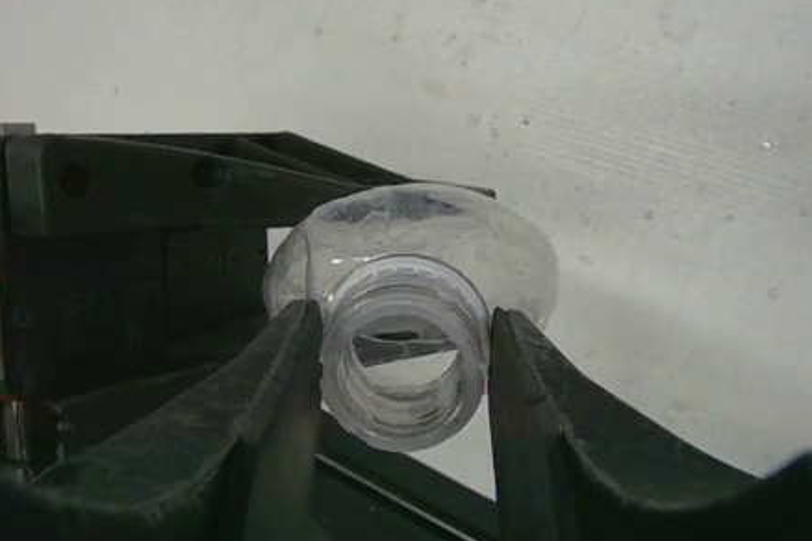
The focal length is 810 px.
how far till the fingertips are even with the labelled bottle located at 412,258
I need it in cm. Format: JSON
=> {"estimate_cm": 1.4}
